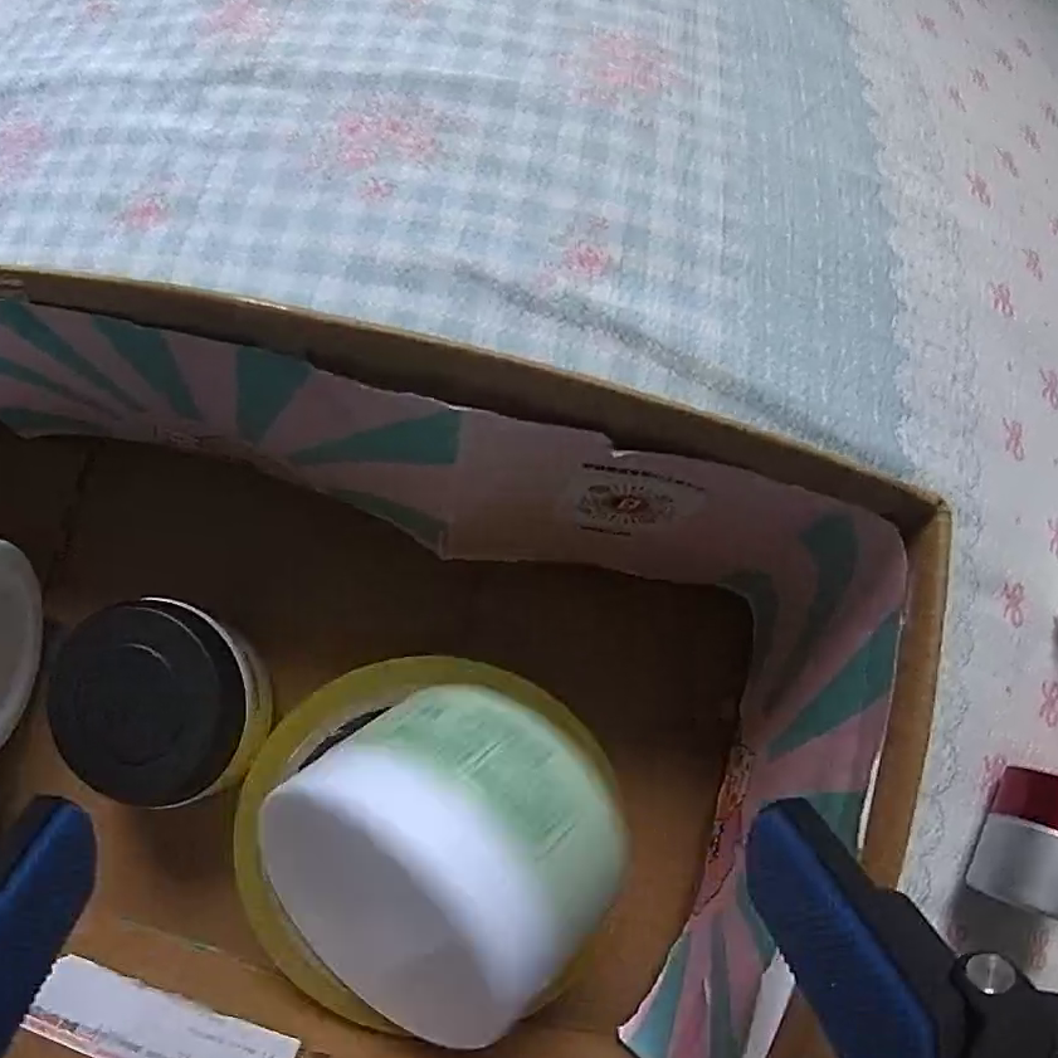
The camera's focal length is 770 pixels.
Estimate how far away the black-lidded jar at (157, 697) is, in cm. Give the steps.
True span ≈ 5.1 cm
Endpoints: (140, 600), (177, 807)
Span in the image = √((177 − 140)² + (807 − 600)²) = 210 px
Depth = focal length × true span / span in the image = 770 × 5.1 / 210 = 18.7 cm
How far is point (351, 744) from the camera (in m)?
0.148
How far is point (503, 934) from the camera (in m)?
0.128
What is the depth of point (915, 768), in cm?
11.5
